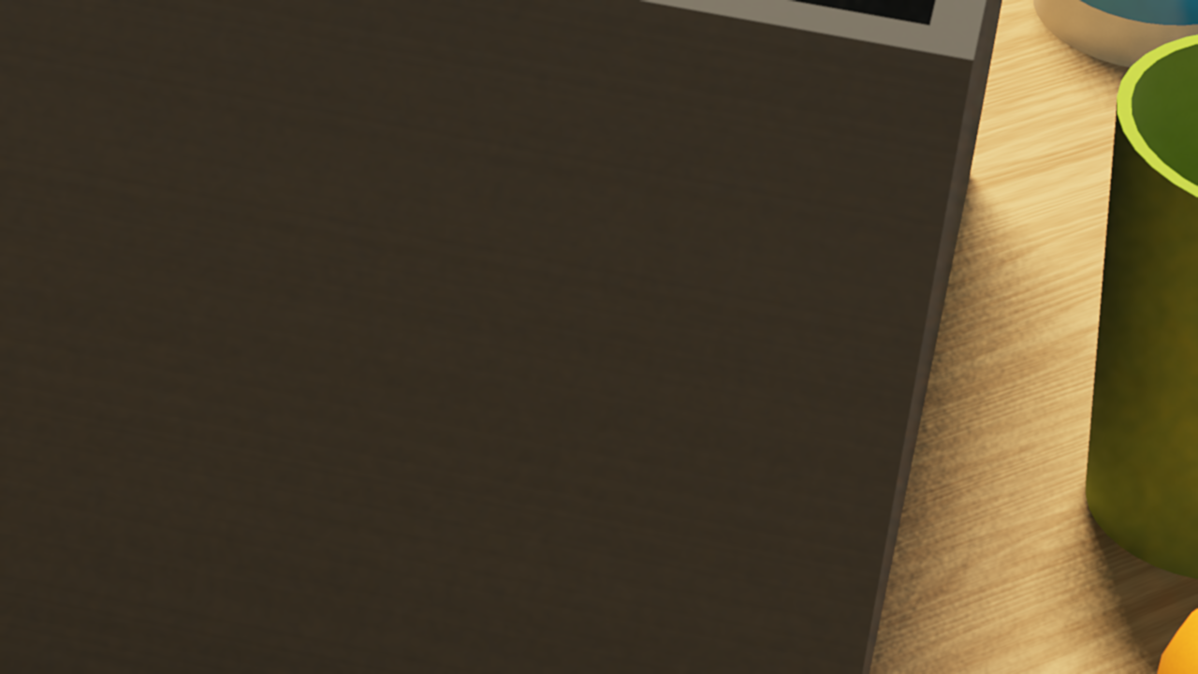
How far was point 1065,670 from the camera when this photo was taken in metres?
0.728

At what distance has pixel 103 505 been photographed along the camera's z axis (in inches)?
23.61

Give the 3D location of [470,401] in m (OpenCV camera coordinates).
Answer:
(-0.022, 0.011, 0.569)

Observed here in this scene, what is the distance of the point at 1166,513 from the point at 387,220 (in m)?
0.262

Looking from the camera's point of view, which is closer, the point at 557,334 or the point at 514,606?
the point at 557,334

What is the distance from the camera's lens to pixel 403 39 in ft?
1.732

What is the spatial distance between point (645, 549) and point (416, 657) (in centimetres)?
5.3

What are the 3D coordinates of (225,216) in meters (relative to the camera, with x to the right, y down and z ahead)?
(-0.062, -0.020, 0.556)

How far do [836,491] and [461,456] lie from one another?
0.214 ft

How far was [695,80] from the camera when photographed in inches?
20.53

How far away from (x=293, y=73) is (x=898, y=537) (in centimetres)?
26.7

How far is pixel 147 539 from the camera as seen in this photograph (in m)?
0.603

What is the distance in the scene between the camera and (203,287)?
56.6 cm

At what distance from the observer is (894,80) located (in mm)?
514

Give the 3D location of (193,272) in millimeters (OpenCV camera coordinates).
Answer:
(-69, -11, 564)

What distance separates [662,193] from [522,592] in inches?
3.61

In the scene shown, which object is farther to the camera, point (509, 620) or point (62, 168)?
point (509, 620)

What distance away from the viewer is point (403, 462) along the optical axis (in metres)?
0.580

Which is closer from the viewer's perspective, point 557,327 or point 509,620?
point 557,327

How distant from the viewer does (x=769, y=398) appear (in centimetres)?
55.5

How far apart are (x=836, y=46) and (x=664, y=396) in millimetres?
76
